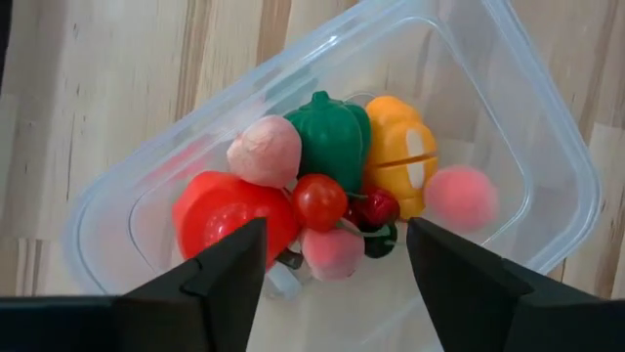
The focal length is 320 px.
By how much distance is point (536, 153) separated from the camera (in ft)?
0.70

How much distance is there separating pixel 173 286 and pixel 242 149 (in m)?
0.08

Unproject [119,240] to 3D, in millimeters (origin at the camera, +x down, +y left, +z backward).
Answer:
(34, 109, -176)

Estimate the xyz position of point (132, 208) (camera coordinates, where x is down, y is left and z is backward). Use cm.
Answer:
(1.6, 10.2, -17.6)

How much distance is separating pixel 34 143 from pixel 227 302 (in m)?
0.17

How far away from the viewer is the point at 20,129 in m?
0.17

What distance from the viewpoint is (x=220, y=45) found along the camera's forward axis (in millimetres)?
178

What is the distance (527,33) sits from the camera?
20.8 centimetres

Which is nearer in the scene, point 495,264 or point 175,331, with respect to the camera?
point 175,331

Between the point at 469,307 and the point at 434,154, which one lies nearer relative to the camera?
the point at 469,307

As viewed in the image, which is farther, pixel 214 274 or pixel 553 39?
pixel 553 39

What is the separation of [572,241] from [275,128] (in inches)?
9.02

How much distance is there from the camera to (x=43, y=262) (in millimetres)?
172

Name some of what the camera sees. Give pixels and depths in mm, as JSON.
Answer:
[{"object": "green pepper", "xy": [332, 147], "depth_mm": 148}]

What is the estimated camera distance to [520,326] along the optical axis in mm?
57

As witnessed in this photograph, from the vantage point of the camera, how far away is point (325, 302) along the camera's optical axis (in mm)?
198

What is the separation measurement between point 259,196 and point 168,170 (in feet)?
0.24

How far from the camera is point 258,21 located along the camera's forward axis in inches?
7.10
